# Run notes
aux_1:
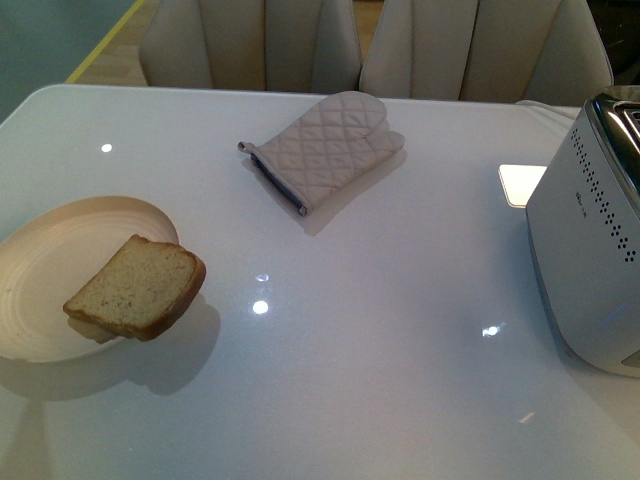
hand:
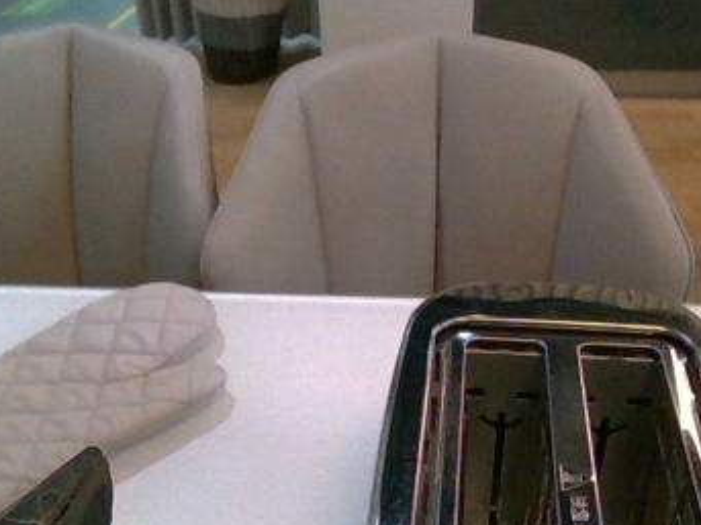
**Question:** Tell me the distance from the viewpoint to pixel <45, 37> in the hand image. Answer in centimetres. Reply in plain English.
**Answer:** Maybe 95.5 cm.

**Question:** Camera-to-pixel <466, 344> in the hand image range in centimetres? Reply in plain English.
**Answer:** That's 38.7 cm.

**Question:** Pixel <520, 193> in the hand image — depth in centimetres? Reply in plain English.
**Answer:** About 90.3 cm.

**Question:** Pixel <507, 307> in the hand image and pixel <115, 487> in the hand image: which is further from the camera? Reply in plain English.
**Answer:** Pixel <115, 487> in the hand image.

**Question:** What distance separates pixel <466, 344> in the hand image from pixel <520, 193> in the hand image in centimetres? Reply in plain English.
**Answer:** It's about 54.5 cm.

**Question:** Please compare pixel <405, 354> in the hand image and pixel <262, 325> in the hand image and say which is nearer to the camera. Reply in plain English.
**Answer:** Pixel <405, 354> in the hand image is closest.

